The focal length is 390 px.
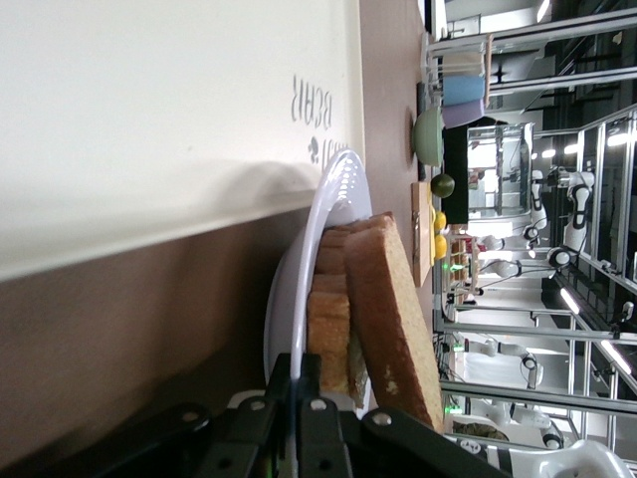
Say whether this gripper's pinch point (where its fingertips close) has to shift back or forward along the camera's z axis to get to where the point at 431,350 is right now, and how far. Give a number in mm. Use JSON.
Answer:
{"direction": "forward", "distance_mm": 61}

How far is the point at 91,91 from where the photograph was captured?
0.109 m

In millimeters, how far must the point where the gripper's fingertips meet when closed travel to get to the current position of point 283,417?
37

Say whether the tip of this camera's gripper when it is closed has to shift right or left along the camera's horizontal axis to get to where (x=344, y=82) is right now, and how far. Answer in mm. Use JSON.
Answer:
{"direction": "right", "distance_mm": 31}

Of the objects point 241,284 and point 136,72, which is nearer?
point 136,72

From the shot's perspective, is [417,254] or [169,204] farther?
[417,254]

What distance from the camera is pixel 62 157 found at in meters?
0.101

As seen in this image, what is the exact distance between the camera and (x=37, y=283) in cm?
9.7

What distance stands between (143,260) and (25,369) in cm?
4.6

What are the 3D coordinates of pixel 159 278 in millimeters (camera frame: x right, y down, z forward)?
(-58, 12, 137)

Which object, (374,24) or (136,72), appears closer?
(136,72)

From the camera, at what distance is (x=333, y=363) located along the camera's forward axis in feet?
0.545

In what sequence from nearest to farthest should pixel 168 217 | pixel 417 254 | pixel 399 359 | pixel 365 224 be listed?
pixel 168 217 < pixel 399 359 < pixel 365 224 < pixel 417 254

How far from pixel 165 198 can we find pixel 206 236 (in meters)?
0.029

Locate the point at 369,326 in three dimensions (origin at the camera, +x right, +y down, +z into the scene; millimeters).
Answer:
(22, 37, 174)

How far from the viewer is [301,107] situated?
0.839 ft

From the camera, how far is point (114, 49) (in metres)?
0.117

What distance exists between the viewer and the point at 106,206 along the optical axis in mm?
114

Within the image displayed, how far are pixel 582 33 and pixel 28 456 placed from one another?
1433 millimetres

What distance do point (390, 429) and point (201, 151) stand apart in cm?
12.3

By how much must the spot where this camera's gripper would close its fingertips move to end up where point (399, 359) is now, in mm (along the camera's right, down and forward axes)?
(44, -12, 1)

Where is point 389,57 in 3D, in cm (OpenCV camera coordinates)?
(10.3, -28.2, 58.1)

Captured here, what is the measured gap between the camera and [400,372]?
0.538 feet

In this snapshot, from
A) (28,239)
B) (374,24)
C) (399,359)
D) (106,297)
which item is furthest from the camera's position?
(374,24)

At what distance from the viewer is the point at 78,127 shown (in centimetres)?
10.6

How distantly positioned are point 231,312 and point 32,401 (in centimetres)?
8.9

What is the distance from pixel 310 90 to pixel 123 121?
0.566 feet
